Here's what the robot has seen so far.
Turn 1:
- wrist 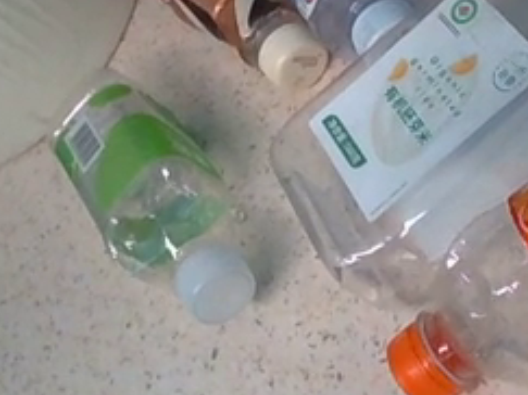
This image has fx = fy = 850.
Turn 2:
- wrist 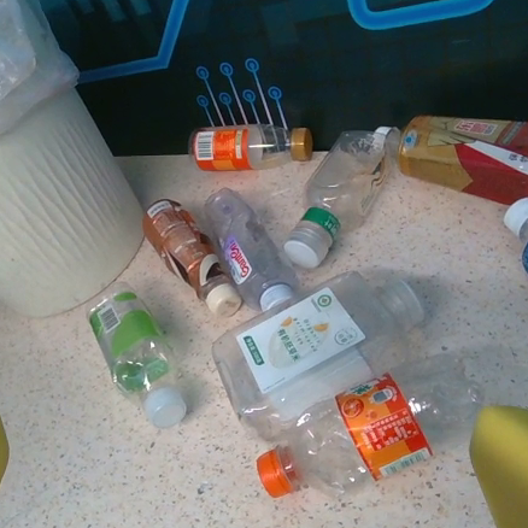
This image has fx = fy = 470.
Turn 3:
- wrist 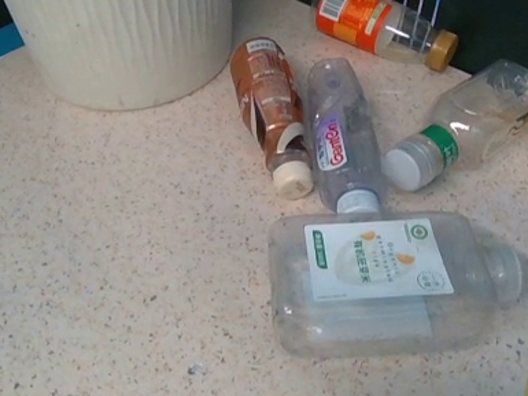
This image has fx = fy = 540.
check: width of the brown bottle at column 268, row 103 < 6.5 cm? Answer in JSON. {"value": true}
